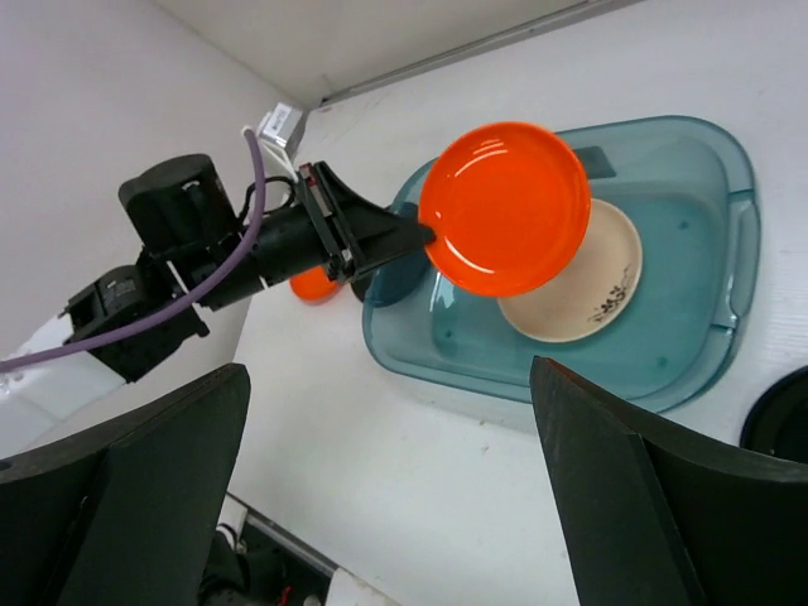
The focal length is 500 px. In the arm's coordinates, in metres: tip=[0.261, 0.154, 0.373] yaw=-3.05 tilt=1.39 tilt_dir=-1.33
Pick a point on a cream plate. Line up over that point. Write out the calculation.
Cream plate: at (587, 296)
Going straight down, the gripper lands at: (686, 481)
Error right in the image ≈ -0.044 m
Error up in the image ≈ 0.174 m
Image right, in the arm's axes = (cos(yaw), sin(yaw)) = (cos(-3.05), sin(-3.05)) = (-0.996, -0.091)
Image up, in the arm's axes = (-sin(yaw), cos(yaw)) = (0.091, -0.996)
Move = error right · image right + error up · image up = -0.044 · (-0.996, -0.091) + 0.174 · (0.091, -0.996) = (0.060, -0.169) m
Target = tip + move = (0.261, 0.154) + (0.060, -0.169) = (0.321, -0.015) m
Distance to move = √(0.060² + (-0.169)²) = 0.179 m
Lined up before moving (within 0.02 m)? 0.179 ≥ 0.02, so no
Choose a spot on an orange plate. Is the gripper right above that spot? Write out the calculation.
Orange plate: at (503, 202)
Going straight down, the gripper lands at: (686, 481)
Error right in the image ≈ -0.064 m
Error up in the image ≈ 0.228 m
Image right, in the arm's axes = (cos(yaw), sin(yaw)) = (cos(-3.05), sin(-3.05)) = (-0.996, -0.091)
Image up, in the arm's axes = (-sin(yaw), cos(yaw)) = (0.091, -0.996)
Move = error right · image right + error up · image up = -0.064 · (-0.996, -0.091) + 0.228 · (0.091, -0.996) = (0.084, -0.221) m
Target = tip + move = (0.261, 0.154) + (0.084, -0.221) = (0.345, -0.067) m
Distance to move = √(0.084² + (-0.221)²) = 0.236 m
Lined up (within 0.02 m)? 0.236 ≥ 0.02, so no
